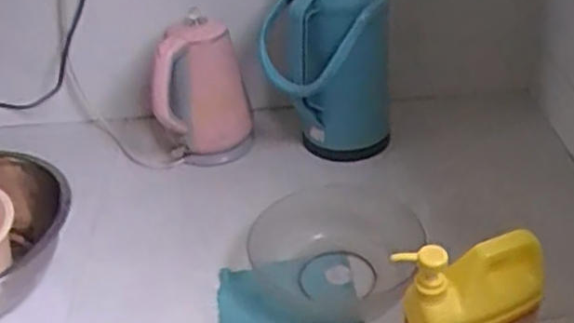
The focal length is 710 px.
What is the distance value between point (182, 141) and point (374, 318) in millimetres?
491

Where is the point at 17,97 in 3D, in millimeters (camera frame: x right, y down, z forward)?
(-490, -118, 1345)

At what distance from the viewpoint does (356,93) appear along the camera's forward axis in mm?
1149

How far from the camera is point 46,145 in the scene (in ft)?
4.377

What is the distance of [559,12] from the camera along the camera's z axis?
118.9 centimetres

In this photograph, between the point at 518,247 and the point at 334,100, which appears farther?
the point at 334,100

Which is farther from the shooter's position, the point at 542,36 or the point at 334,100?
the point at 542,36

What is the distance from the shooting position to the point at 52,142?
52.58 inches

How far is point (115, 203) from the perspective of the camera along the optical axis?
123.0 cm

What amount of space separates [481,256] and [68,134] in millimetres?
903

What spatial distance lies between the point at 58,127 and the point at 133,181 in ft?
0.718

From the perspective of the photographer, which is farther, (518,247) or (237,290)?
(237,290)

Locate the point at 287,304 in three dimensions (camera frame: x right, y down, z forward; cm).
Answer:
(0.3, 19.2, 95.5)

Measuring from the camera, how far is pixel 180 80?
116.2cm

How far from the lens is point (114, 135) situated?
1.349 m

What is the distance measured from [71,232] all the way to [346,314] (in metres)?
0.504

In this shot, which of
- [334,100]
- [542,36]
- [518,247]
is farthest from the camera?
[542,36]

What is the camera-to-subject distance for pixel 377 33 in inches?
41.57

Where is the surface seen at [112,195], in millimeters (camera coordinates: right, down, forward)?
(-295, 57, 1239)

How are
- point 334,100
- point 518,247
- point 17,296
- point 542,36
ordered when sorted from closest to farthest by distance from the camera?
point 518,247, point 17,296, point 334,100, point 542,36

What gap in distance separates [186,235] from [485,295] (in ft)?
1.934

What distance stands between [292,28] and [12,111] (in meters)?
0.566

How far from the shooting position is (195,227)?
1175 mm
